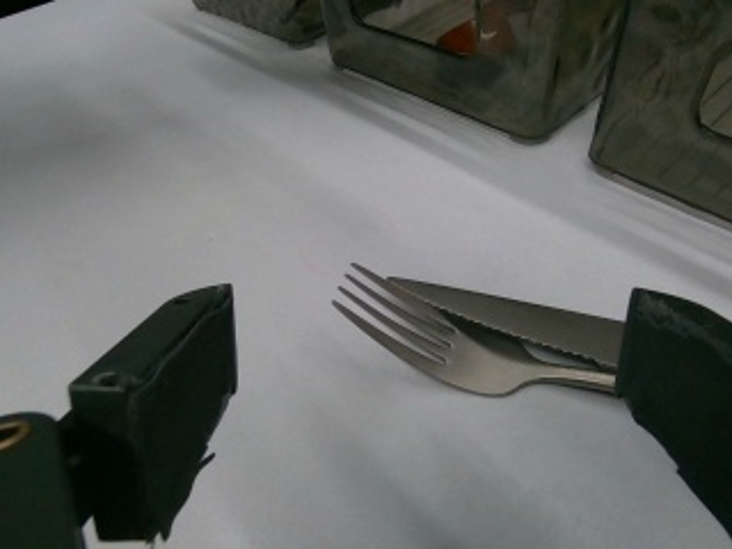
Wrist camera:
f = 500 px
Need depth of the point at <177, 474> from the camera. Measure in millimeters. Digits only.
74
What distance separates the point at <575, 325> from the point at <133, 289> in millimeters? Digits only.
165
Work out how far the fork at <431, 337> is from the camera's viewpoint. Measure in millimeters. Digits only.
160
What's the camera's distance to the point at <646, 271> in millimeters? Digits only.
168
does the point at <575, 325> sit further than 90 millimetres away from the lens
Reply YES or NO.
YES
